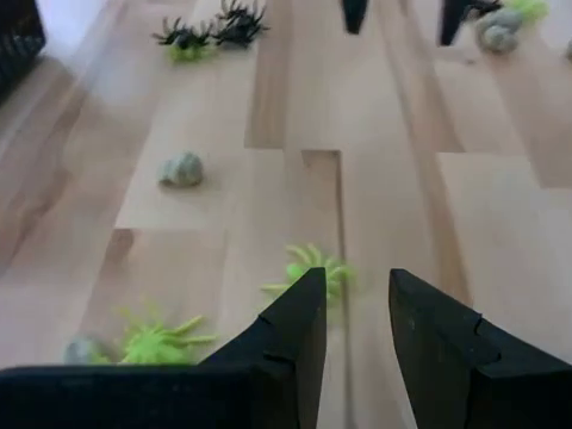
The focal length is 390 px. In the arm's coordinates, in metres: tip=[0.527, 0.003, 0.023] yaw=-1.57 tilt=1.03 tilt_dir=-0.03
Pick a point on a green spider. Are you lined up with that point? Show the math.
Green spider: pixel (155, 344)
Where the gripper would land, going straight down: (351, 320)
Gap right in the picture ≈ -0.060 m
Gap up in the picture ≈ -0.012 m
Picture right, in the arm's axes = (cos(yaw), sin(yaw)) = (cos(-1.57), sin(-1.57)) = (0.001, -1.000)
Picture up, in the arm's axes = (-sin(yaw), cos(yaw)) = (1.000, 0.001)
Move = gap right × picture right + gap up × picture up = -0.060 × (0.001, -1.000) + (-0.012) × (1.000, 0.001) = (-0.012, 0.060) m
Target = tip + move = (0.527, 0.003) + (-0.012, 0.060) = (0.515, 0.063) m
Length of the move = √((-0.012)² + 0.060²) = 0.061 m
Lined up (within 0.02 m)? 0.061 ≥ 0.02, so no
